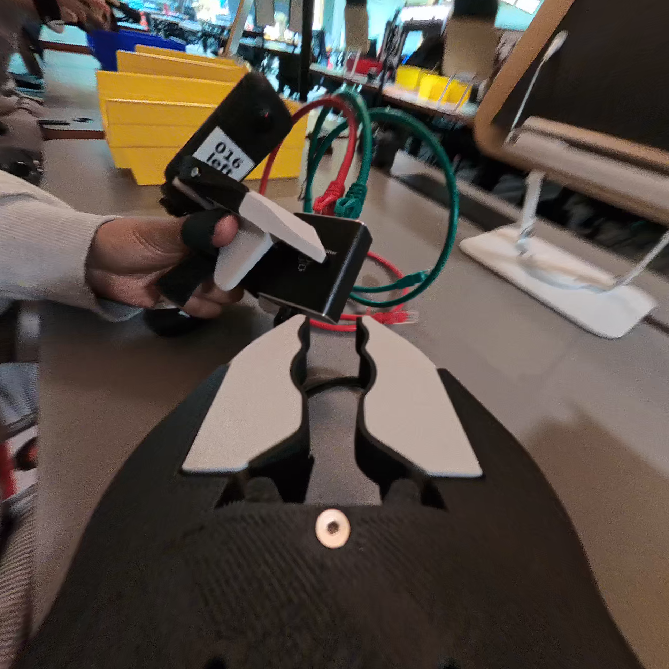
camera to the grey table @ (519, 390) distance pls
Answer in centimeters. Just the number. 25
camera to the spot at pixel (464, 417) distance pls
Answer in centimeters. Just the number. 8
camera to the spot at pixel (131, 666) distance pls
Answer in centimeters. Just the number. 4
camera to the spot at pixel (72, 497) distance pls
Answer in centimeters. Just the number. 15
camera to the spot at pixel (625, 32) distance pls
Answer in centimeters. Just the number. 26
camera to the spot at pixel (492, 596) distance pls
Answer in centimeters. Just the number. 4
